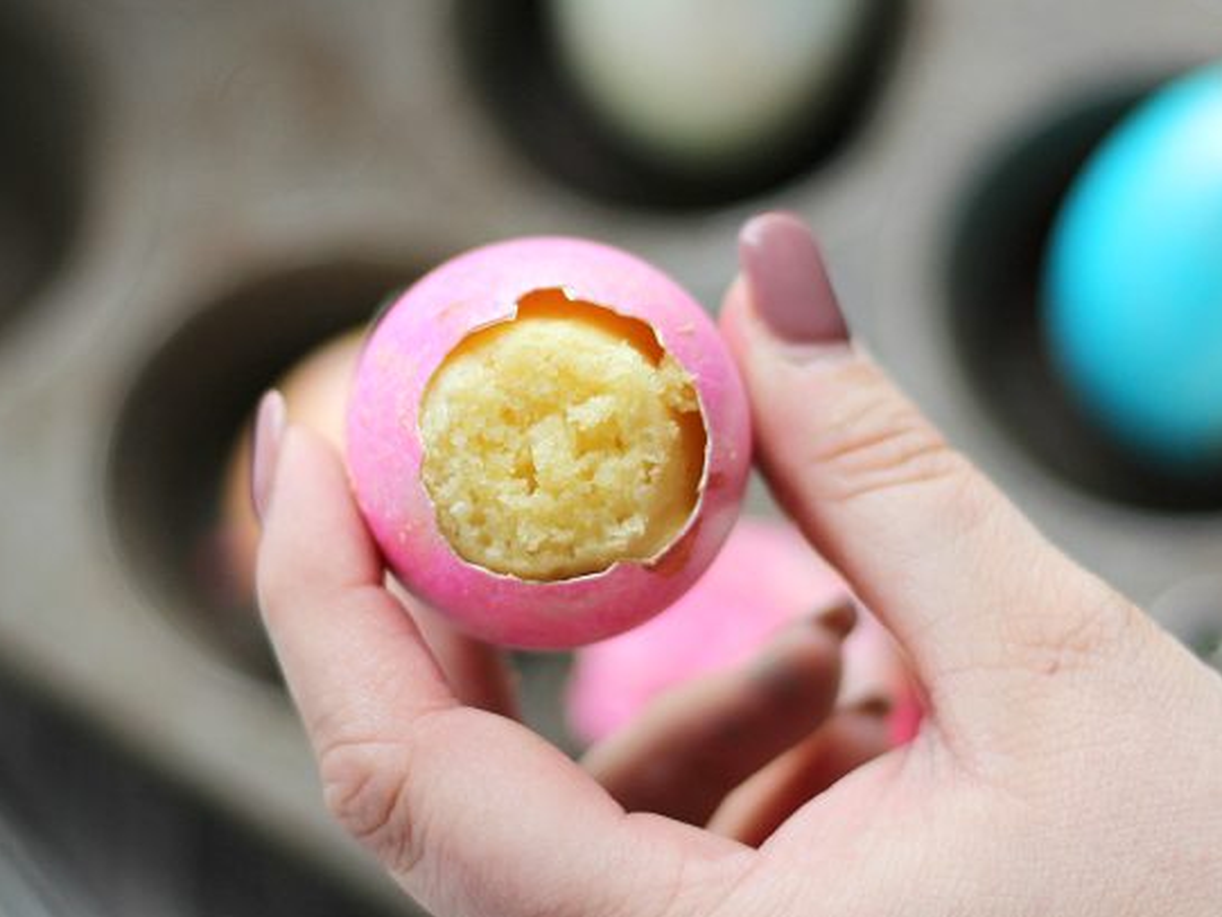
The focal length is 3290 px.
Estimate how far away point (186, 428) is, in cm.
48.3
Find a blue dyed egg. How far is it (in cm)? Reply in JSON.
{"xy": [1205, 285], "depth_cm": 43.9}
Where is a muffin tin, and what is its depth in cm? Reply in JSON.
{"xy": [294, 161], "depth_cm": 47.6}
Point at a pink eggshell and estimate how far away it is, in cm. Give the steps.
Position in the image: (405, 457)
Edges: (502, 245), (568, 647)
Size in the image = √((568 − 502)² + (647 − 245)²) = 407 px
True size ≈ 4.2 cm
Distance from the camera = focal length × true size / size in the image = 3290 × 4.2 / 407 = 34.0 cm
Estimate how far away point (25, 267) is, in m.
0.50
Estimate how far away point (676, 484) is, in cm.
33.4
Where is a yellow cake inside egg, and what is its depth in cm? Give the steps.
Position in the image: (561, 443)
Edges: (423, 470), (699, 416)
Size in the image = √((699 − 423)² + (470 − 416)²) = 281 px
True size ≈ 2.8 cm
Distance from the camera = focal length × true size / size in the image = 3290 × 2.8 / 281 = 32.8 cm
